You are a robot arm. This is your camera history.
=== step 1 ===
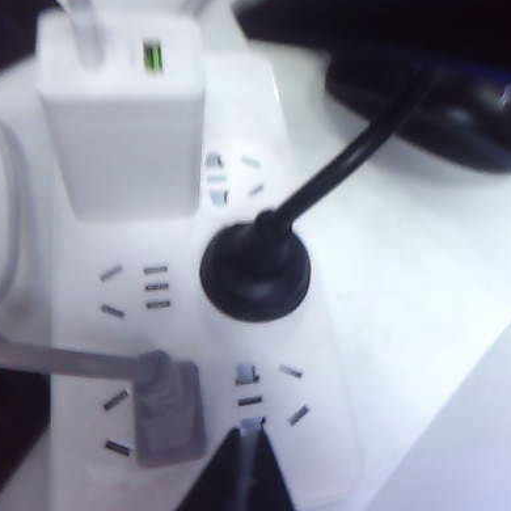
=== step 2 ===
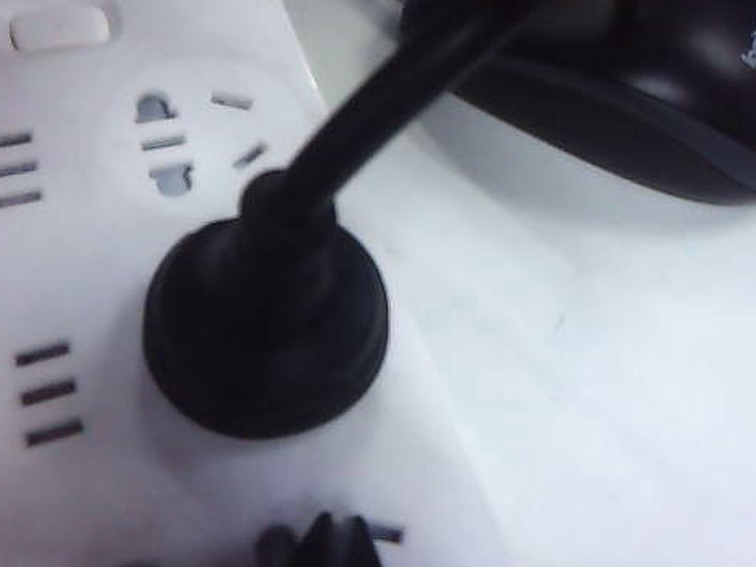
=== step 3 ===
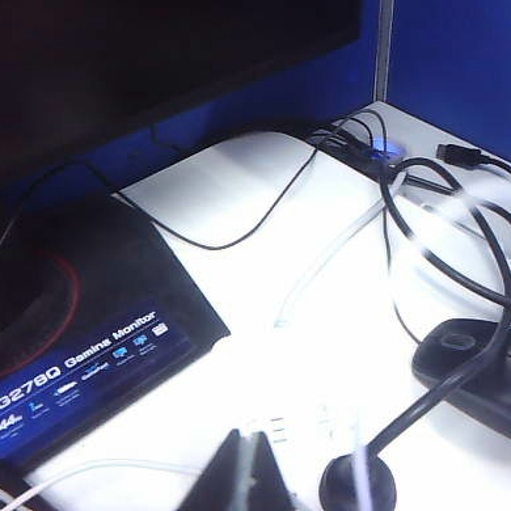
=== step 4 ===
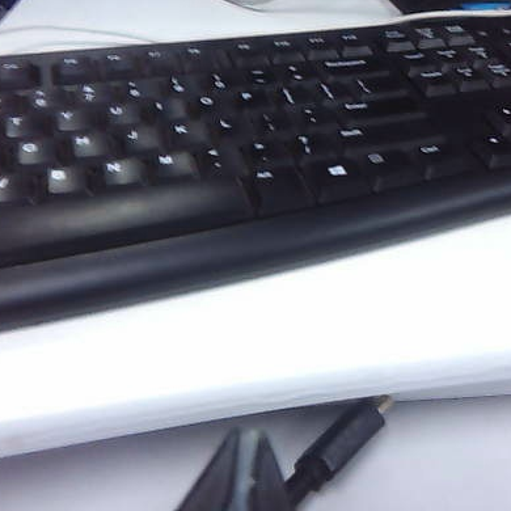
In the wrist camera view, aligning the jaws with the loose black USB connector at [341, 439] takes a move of 2.0 centimetres right and 8.0 centimetres down.
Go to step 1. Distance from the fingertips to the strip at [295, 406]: 10.3 centimetres.
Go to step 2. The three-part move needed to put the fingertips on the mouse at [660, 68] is 6.0 centimetres right, 3.4 centimetres up and 8.8 centimetres forward.
